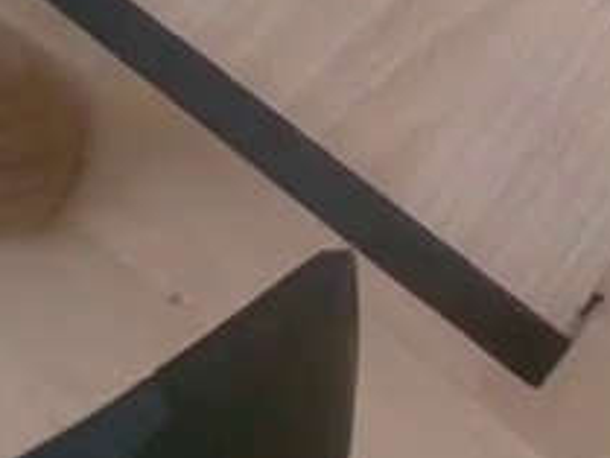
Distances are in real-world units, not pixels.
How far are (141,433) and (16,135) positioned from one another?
0.314m

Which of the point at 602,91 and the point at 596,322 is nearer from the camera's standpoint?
the point at 602,91

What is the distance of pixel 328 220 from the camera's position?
0.182 metres

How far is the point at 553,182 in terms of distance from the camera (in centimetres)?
19.6

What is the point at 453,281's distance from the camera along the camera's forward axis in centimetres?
17.2

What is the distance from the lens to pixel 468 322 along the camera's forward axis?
171 millimetres

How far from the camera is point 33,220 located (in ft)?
1.343

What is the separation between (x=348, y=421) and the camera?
10.3 cm

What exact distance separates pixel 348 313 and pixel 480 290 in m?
0.080

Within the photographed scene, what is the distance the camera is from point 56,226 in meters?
0.416

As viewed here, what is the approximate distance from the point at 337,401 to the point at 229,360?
0.69 inches

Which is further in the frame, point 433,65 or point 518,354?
point 433,65

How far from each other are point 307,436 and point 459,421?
11.05 inches

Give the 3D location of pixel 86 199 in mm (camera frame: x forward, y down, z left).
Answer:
(411, -13, 88)

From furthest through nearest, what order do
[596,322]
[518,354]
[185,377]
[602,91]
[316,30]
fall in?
[596,322], [316,30], [602,91], [518,354], [185,377]

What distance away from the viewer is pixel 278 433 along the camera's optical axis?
0.235ft

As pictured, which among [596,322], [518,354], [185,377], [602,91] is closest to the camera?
[185,377]

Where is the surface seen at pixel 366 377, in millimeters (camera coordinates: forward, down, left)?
(365, 56, -25)

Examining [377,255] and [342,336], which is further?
[377,255]

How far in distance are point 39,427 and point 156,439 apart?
36.5 cm

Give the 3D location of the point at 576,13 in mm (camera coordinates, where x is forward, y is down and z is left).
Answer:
(196, -47, -59)

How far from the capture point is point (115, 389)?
40.1cm

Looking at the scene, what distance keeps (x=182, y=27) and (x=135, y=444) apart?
0.584 feet
